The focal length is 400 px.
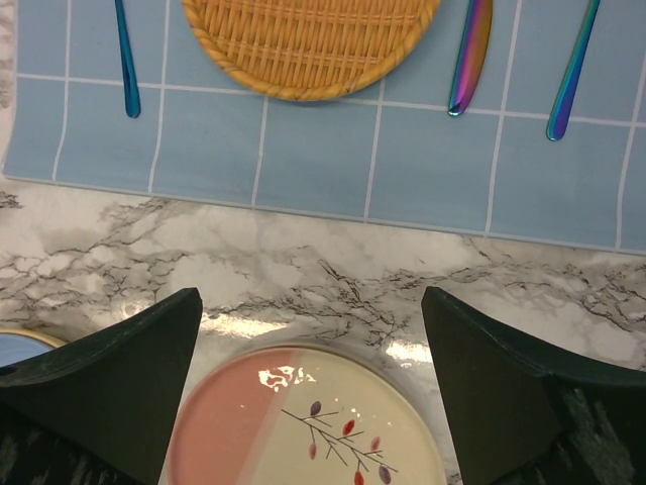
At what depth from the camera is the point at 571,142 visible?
260mm

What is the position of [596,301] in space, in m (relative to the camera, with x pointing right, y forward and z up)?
(0.186, 0.269, -0.039)

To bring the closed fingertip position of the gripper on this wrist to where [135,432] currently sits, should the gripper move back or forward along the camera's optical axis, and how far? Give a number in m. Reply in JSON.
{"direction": "back", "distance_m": 0.050}

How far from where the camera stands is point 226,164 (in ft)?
0.968

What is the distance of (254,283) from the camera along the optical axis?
30.4 cm

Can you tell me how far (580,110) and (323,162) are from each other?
0.570 feet

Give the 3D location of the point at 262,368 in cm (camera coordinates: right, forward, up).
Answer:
(-4.6, 29.0, -9.1)

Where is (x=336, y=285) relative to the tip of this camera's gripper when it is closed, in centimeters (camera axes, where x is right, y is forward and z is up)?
(1.4, 14.6, -1.1)

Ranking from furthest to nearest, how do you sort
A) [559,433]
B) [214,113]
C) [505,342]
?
1. [214,113]
2. [505,342]
3. [559,433]

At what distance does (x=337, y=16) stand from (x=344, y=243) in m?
0.154

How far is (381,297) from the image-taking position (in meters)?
0.291

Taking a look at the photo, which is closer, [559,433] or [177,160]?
[559,433]

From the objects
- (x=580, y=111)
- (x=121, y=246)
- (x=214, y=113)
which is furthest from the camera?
(x=121, y=246)

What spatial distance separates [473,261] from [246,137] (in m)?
0.186

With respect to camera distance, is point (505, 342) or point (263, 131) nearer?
point (505, 342)

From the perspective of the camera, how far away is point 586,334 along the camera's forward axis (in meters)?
0.272

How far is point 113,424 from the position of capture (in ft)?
0.293

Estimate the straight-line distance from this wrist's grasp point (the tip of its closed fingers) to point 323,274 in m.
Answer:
0.147

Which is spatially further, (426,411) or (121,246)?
(121,246)

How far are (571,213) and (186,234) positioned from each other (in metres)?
0.278

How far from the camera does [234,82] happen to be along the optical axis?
289 mm

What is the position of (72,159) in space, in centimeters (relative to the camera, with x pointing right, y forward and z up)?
(-20.2, 31.2, 6.8)

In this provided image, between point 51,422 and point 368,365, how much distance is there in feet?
0.788

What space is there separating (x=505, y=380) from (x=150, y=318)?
9.1 cm

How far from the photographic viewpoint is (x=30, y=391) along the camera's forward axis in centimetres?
6.5

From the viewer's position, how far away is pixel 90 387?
0.265 feet

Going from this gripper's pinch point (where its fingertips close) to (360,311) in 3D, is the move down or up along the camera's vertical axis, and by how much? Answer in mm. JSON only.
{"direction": "down", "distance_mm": 30}
